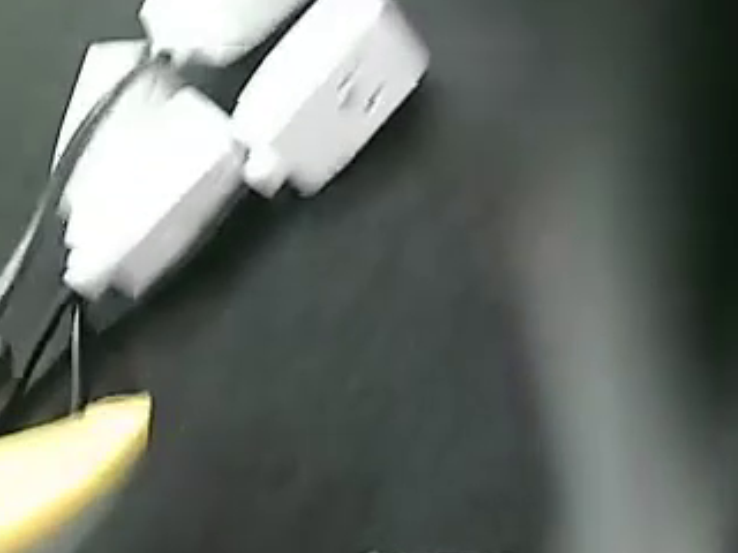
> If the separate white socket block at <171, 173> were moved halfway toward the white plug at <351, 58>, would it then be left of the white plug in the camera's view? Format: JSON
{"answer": "yes"}
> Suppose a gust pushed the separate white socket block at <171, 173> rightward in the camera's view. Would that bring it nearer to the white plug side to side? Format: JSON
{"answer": "yes"}
